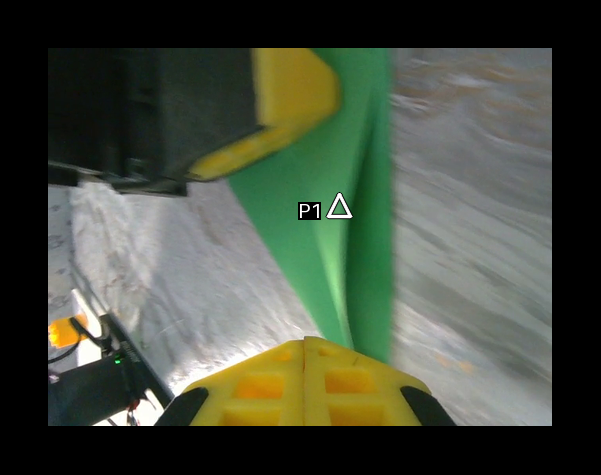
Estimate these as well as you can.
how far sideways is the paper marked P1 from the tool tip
0.6in to the right

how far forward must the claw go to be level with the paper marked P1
approximately 2.1in

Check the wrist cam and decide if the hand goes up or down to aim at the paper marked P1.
up

